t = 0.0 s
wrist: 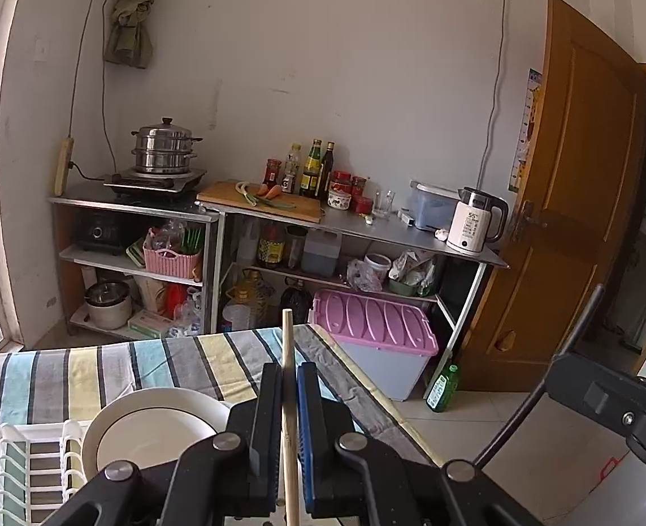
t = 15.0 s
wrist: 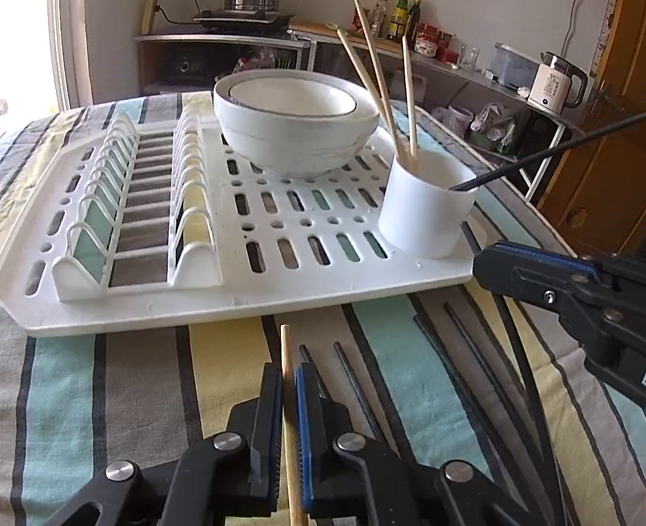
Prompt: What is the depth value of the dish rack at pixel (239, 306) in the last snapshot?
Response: The distance between the lens and the dish rack at pixel (239, 306) in the last snapshot is 0.6 feet.

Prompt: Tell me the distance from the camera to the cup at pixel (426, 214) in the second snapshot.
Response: The cup at pixel (426, 214) in the second snapshot appears at a camera distance of 0.8 feet.

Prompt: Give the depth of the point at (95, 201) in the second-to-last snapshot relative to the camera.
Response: From where the picture was taken, the point at (95, 201) in the second-to-last snapshot is about 3.5 feet away.

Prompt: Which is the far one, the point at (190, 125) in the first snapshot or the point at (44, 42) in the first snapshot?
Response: Between the point at (190, 125) in the first snapshot and the point at (44, 42) in the first snapshot, the more distant from the lens is the point at (190, 125) in the first snapshot.

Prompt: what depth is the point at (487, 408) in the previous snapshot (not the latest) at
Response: The point at (487, 408) in the previous snapshot (not the latest) sits 5.0 feet from the camera.

